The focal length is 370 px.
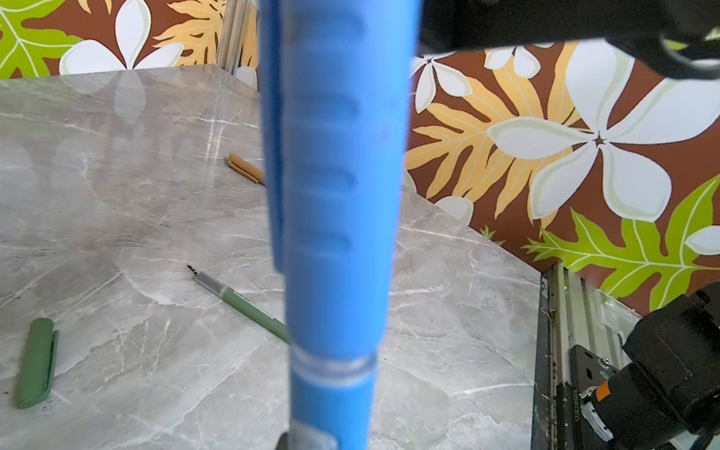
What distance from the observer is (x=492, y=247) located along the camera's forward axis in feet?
2.075

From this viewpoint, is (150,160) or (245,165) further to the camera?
(245,165)

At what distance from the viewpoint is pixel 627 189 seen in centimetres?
60.2

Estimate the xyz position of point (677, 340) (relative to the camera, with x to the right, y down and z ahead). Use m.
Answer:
(0.263, 0.092, 0.345)

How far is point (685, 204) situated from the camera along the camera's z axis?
582mm

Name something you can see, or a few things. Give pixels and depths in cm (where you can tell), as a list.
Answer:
- green pen [241,304]: 32.1 cm
- blue pen cap [339,116]

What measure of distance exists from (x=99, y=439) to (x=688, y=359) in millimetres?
443

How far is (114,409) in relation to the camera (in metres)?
0.223

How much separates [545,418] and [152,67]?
28.64 inches

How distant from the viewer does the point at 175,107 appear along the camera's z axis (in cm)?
54.6

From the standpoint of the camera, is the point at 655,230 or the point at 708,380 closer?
the point at 708,380

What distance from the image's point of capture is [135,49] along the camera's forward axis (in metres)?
0.583

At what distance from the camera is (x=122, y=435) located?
21.4cm

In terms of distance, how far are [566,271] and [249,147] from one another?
0.552 metres

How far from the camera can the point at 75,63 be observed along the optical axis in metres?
0.507

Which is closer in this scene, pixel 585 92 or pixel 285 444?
pixel 285 444

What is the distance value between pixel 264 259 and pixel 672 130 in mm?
561

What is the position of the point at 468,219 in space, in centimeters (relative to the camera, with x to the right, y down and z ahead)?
(19.3, -0.6, 71.4)
